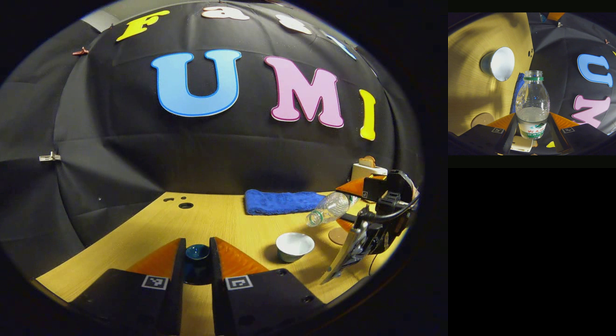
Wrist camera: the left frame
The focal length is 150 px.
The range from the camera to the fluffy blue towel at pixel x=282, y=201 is 522 millimetres.
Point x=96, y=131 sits 442 millimetres from the camera.
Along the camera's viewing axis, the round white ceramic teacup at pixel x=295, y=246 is 242 millimetres out.
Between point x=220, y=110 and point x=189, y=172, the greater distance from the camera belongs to point x=189, y=172.
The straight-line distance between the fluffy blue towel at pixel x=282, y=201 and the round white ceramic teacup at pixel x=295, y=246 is 291 millimetres.
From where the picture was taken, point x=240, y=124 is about 490 millimetres away.
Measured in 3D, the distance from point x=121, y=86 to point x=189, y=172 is 505 millimetres.
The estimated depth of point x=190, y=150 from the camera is 529 millimetres.
